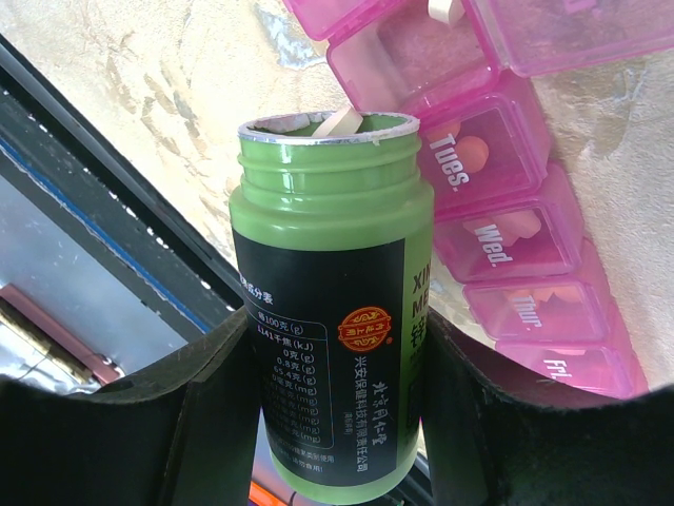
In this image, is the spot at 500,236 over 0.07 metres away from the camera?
yes
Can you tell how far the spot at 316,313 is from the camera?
0.09 metres
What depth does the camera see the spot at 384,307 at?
0.09 metres
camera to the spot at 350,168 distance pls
0.08 metres
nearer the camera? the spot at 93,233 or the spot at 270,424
the spot at 270,424
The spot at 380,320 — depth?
0.09 metres
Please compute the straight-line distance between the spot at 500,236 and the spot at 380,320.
0.05 metres
